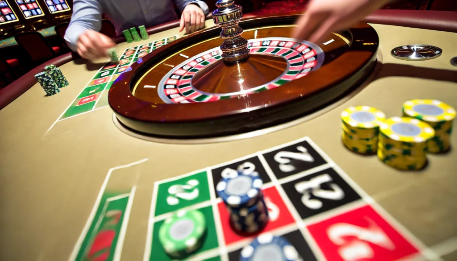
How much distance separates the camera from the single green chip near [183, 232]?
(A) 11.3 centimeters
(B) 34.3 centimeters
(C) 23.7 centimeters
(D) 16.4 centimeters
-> C
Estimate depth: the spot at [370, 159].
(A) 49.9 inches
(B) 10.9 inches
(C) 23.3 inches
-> B
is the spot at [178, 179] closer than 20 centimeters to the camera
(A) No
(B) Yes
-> A
